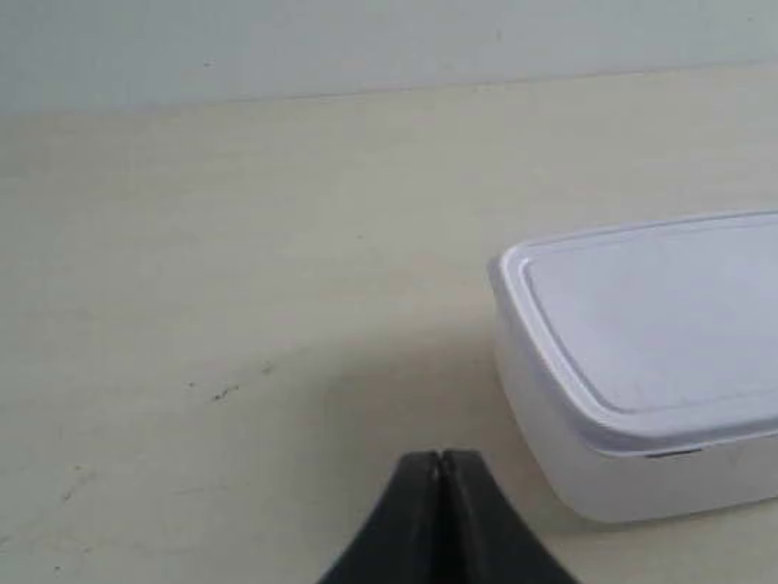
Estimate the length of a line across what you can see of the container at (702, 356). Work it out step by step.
True span ≈ 14.3 cm
Opposite edges: (685, 220), (721, 507)
Span in the image = √((721 - 685)² + (507 - 220)²) = 289 px
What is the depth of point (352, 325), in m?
0.395
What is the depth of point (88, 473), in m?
0.316
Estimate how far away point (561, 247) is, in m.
0.346
